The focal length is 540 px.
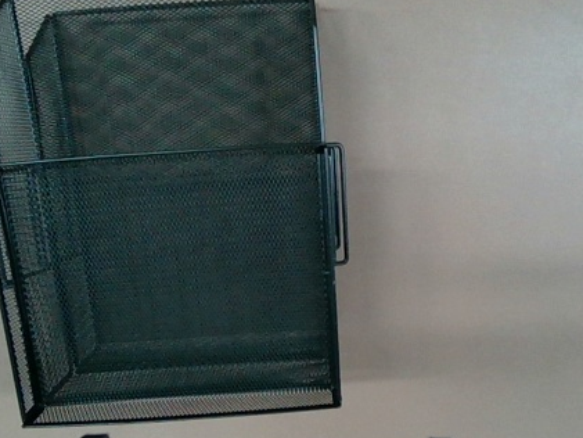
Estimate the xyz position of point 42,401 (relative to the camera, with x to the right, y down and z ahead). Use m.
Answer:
(-0.198, 0.145, 0.421)

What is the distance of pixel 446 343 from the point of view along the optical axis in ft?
1.778

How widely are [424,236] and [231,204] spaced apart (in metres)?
0.192

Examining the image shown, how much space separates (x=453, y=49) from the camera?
1.662ft

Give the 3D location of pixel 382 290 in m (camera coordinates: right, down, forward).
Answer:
(0.093, 0.072, 0.537)

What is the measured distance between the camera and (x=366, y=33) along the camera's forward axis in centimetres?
50.7

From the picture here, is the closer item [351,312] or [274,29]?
[274,29]

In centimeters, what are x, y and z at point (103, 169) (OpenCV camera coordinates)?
(-18.0, -4.6, 52.2)

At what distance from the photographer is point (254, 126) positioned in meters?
0.519

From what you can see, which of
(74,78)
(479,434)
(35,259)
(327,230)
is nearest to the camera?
(327,230)

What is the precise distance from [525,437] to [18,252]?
0.526 meters

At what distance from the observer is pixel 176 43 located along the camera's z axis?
0.511 metres

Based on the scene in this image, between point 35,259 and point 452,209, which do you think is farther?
point 452,209

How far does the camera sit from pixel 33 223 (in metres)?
0.441

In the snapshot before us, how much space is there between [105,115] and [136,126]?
0.099 feet

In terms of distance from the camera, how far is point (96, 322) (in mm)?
538

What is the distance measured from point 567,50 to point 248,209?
337 millimetres

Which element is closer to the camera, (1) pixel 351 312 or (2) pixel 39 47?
(2) pixel 39 47

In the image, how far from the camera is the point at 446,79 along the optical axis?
510mm

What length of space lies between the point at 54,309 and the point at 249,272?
0.179 m

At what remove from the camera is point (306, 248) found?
527mm

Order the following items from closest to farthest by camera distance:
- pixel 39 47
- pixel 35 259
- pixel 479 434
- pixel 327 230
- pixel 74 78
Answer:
pixel 327 230 → pixel 35 259 → pixel 39 47 → pixel 74 78 → pixel 479 434

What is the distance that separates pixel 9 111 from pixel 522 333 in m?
0.513
